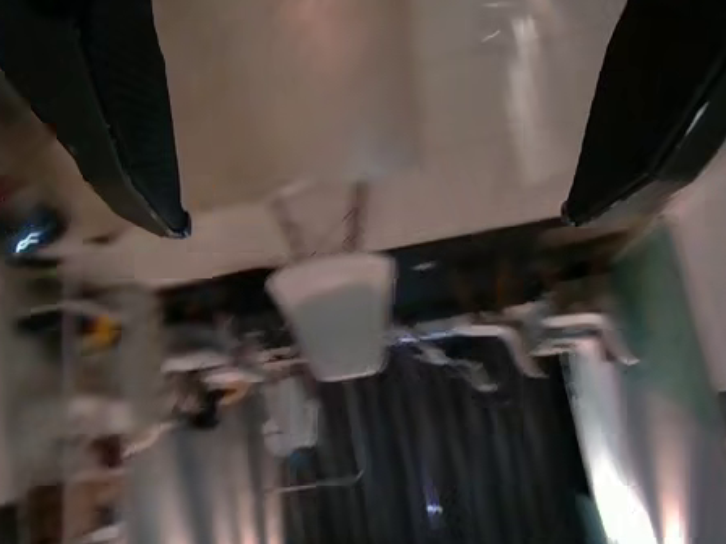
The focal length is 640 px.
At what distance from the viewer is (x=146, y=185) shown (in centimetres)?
8.7

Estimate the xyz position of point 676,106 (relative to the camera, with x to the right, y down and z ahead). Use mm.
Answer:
(37, -20, 81)

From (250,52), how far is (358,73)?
76 mm

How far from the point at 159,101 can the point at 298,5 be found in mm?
296

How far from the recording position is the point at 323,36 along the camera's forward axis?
388 millimetres

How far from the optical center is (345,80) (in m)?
0.44

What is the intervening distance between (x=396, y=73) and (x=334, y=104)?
51 mm

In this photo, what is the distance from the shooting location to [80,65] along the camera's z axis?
2.58 inches

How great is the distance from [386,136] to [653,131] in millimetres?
448

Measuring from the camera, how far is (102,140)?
0.07 meters

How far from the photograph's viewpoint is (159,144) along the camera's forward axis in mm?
90

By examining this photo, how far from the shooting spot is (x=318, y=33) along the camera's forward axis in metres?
0.38

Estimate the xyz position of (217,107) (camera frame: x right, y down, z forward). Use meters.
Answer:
(-0.099, -0.112, 0.441)

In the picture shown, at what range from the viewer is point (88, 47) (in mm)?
65

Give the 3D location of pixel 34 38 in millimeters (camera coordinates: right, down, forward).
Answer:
(-33, -23, 63)

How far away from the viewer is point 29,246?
19.12 inches
